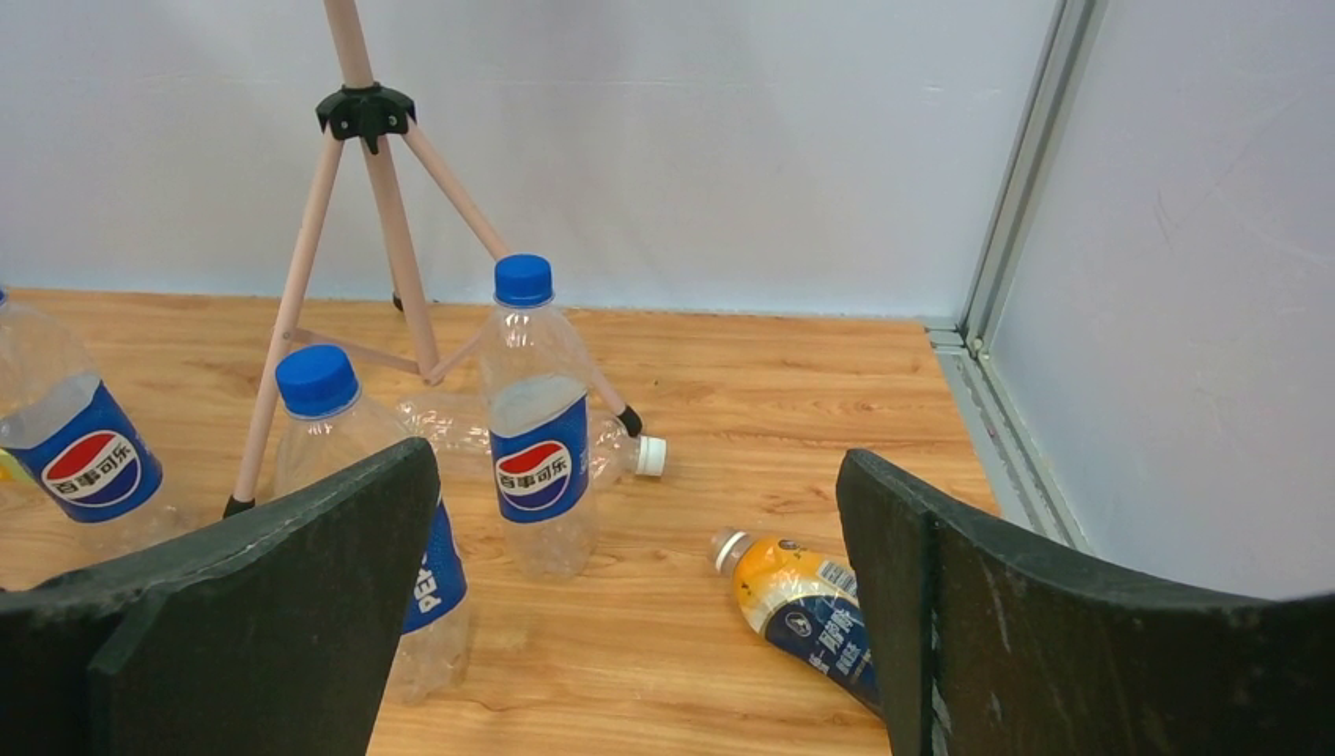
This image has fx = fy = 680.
Query: After a horizontal flip of the picture, which one should I tell a viewer is the rightmost, the yellow bottle at (794, 586) or the blue cap at (317, 378)?
(A) the yellow bottle
(B) the blue cap
Result: B
Query: Is the sign of range_to(the white cap at (650, 460)) minus range_to(the blue cap at (317, 378)) negative or positive?
(A) negative
(B) positive
Result: B
Query: Which way do you tap the white cap at (650, 460), left or right in this view, to open the gap between it and the blue cap at (317, 378)?
(A) left
(B) right
Result: B
